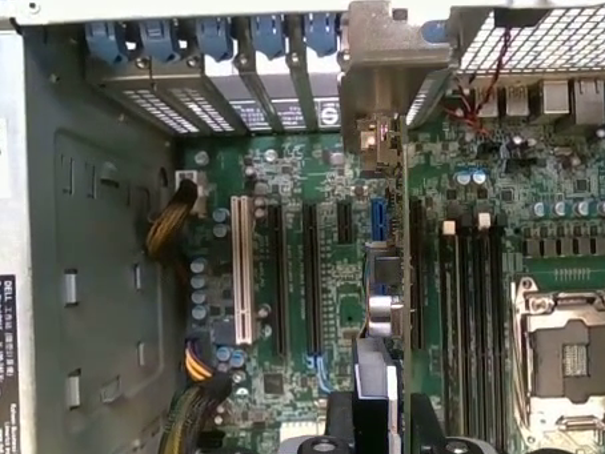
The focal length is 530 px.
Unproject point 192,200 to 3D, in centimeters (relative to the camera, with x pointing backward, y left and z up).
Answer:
(-26.3, 5.3, 1.3)

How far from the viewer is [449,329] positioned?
0.306 meters

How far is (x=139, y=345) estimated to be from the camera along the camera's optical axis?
263 millimetres

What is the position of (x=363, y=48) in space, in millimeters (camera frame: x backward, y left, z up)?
(-136, -16, 46)

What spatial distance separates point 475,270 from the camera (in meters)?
0.305

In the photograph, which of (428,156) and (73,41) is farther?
(428,156)

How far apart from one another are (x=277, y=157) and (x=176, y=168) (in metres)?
0.061

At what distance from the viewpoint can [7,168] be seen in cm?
17.9

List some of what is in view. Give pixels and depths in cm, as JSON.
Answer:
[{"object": "green motherboard", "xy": [556, 189], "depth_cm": 30.6}, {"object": "open grey computer case", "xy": [87, 256], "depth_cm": 21.7}]

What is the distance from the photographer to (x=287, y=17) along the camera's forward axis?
195 millimetres

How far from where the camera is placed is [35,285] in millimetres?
181

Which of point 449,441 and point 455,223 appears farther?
point 455,223

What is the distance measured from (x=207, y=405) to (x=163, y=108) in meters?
0.142

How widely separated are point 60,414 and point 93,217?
0.078 metres

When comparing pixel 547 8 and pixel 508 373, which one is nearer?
pixel 547 8

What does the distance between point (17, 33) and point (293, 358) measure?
0.214 m

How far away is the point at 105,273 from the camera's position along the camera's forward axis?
232mm

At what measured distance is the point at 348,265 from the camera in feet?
1.028
